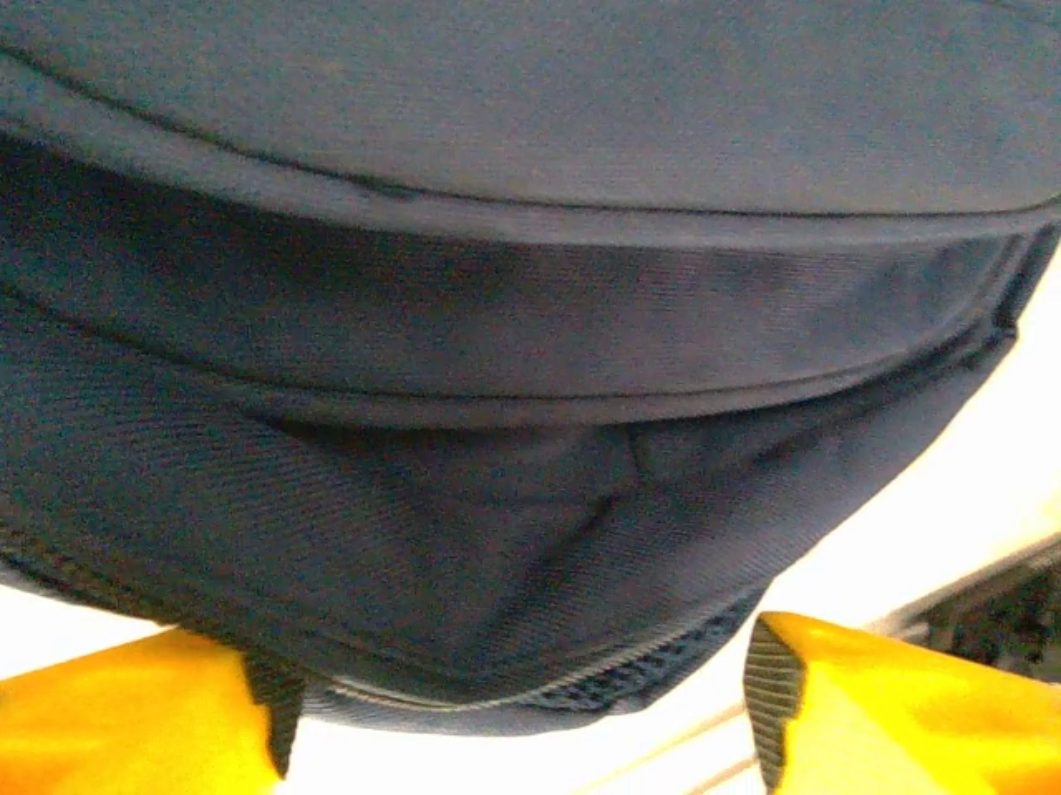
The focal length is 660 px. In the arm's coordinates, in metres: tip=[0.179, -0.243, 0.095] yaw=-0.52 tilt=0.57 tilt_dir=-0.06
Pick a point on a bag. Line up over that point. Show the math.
Bag: pixel (455, 343)
Where the gripper would land: (516, 631)
Error right in the picture ≈ -0.003 m
Error up in the picture ≈ 0.042 m
Picture right, in the arm's axes = (cos(yaw), sin(yaw)) = (cos(-0.52), sin(-0.52)) = (0.868, -0.497)
Picture up, in the arm's axes = (-sin(yaw), cos(yaw)) = (0.497, 0.868)
Move = error right × picture right + error up × picture up = -0.003 × (0.868, -0.497) + 0.042 × (0.497, 0.868) = (0.018, 0.038) m
Goal = tip + move = (0.179, -0.243) + (0.018, 0.038) = (0.197, -0.205) m
Length of the move = √(0.018² + 0.038²) = 0.042 m
Lined up before moving (within 0.02 m)? 0.042 ≥ 0.02, so no
